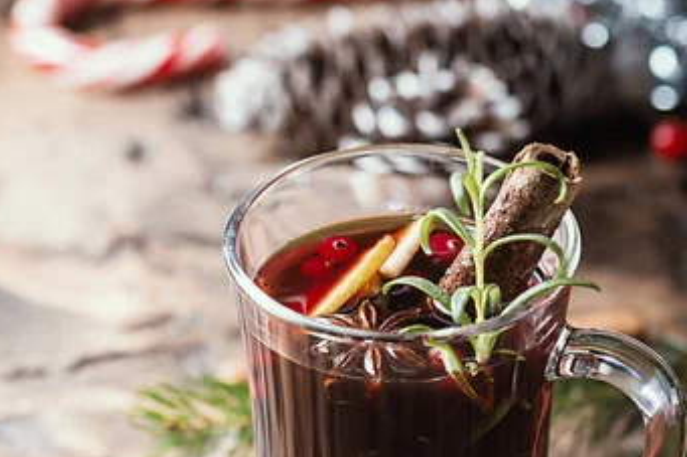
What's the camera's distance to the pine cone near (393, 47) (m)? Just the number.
0.71

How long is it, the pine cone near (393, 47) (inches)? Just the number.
4

